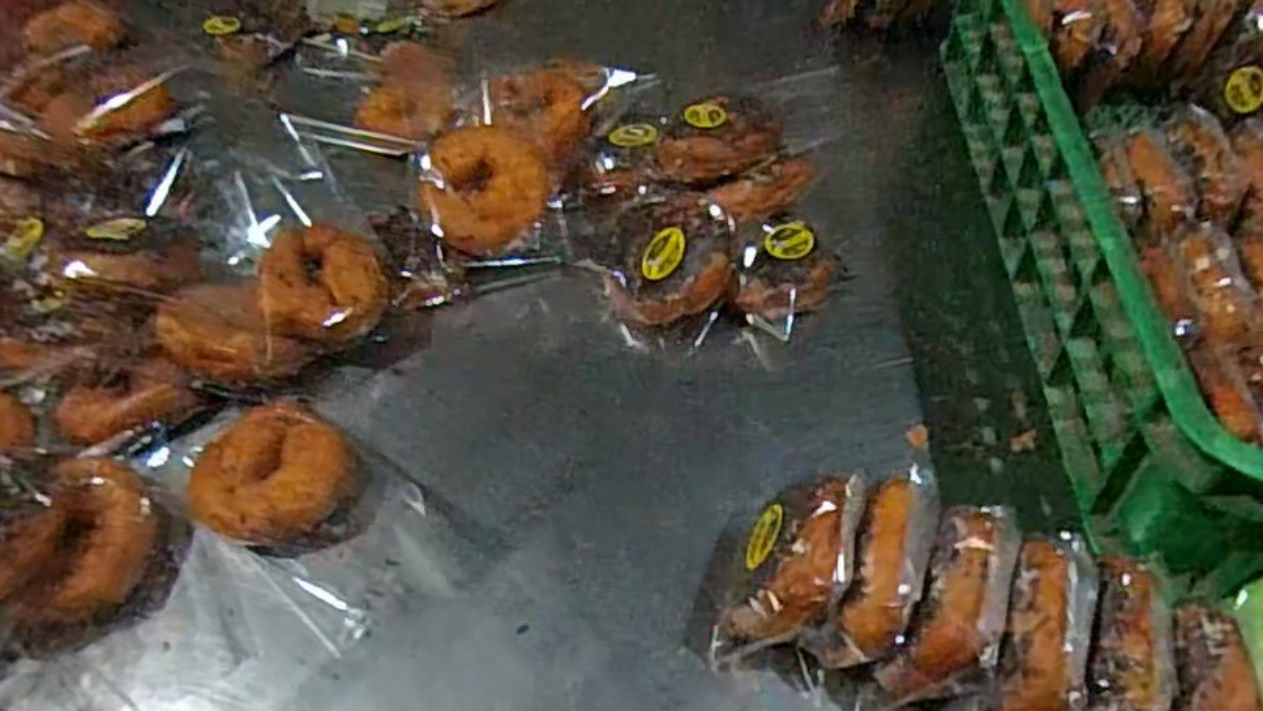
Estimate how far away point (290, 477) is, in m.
0.542
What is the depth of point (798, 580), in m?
0.453
